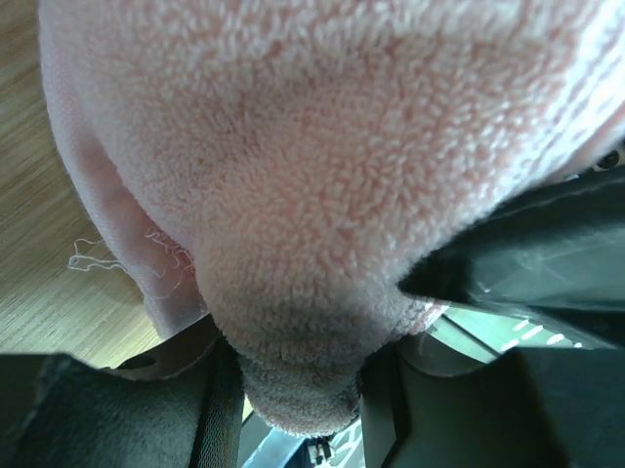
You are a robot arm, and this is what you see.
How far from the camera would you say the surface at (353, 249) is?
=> It's 7.1 cm away.
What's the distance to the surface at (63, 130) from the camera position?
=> Around 7.3 cm.
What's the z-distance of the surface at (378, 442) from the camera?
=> 8.0 cm or so.
